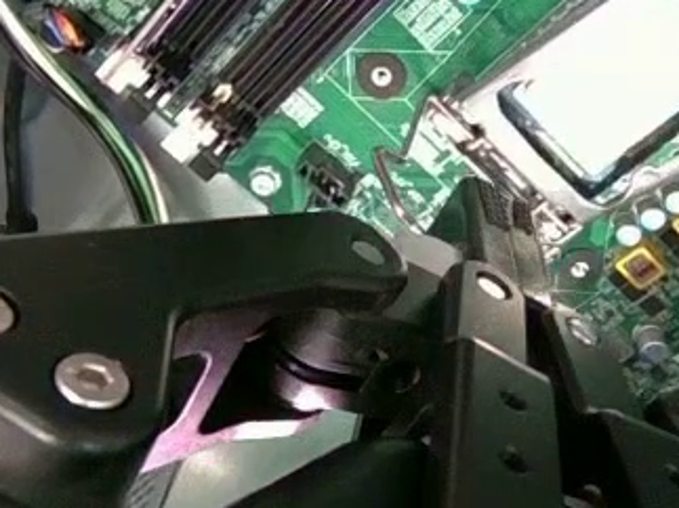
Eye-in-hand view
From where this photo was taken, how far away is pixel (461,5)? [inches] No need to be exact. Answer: 8 in.
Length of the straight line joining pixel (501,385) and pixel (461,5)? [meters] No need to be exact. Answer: 0.12 m.
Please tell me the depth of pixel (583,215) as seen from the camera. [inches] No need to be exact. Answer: 8 in.
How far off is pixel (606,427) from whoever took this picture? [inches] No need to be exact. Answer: 4 in.
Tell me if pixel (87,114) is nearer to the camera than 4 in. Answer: No.
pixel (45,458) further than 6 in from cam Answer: No.
